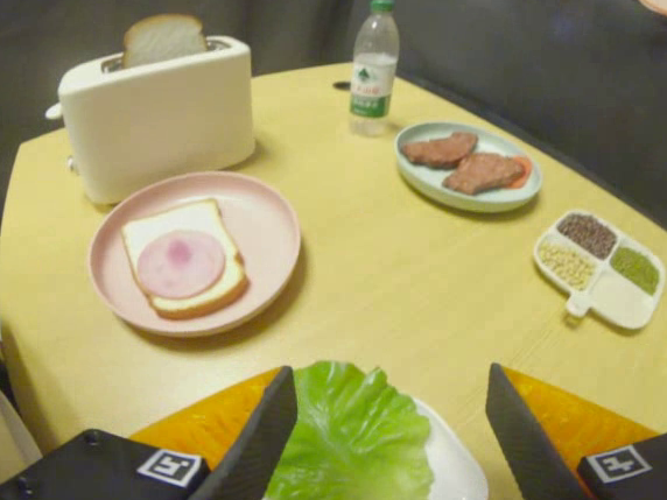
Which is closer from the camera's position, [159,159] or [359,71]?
[159,159]

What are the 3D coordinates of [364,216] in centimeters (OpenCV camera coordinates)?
(3.4, -4.4, 42.9)

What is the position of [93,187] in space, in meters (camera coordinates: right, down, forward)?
(-0.283, -0.075, 0.375)

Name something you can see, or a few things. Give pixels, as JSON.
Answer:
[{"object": "leafy greens", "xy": [358, 449]}]

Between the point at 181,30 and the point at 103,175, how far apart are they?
0.200 m

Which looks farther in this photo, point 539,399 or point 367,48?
point 367,48

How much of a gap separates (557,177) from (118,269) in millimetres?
592

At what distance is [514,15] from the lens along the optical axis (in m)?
0.515

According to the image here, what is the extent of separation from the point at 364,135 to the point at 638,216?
0.442 meters

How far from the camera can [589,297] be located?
1.022 feet

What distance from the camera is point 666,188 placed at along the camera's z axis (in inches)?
16.80

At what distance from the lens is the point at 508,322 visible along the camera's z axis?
12.78 inches

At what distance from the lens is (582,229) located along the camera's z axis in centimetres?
38.0

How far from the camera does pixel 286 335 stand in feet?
1.031

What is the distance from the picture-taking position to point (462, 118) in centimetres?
64.1

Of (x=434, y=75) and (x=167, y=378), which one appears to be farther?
(x=434, y=75)

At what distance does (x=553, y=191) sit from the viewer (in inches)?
18.49

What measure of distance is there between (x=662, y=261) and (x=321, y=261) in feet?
1.415
